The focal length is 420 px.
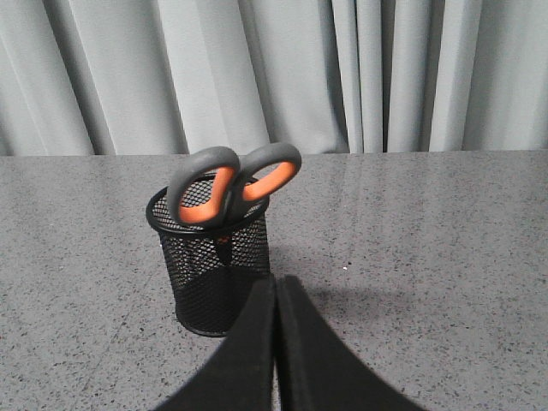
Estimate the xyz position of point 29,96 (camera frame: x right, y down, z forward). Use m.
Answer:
(-0.365, -0.148, 0.623)

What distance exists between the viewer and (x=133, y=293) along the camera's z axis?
1.200ft

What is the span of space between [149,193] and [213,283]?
0.27m

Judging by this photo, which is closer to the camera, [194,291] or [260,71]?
[194,291]

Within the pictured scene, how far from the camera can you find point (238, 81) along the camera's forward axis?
588mm

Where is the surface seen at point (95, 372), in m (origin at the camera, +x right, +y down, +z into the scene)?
(-0.126, 0.122, 0.294)

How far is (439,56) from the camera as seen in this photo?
54.1 centimetres

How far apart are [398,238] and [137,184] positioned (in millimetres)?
343

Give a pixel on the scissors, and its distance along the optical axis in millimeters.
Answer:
(233, 183), 234 millimeters

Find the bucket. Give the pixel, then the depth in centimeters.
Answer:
[215, 266], 28.4 centimeters

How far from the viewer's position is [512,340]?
29.1 cm

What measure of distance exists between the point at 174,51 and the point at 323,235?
1.130 feet

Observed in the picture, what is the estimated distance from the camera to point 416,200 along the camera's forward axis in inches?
18.37

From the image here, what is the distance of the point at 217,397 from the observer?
63mm

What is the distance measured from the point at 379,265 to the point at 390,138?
10.98 inches

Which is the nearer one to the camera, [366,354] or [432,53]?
[366,354]

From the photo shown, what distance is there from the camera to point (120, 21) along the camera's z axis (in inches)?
22.71

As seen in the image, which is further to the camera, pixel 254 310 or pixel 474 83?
pixel 474 83

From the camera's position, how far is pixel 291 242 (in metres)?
0.41
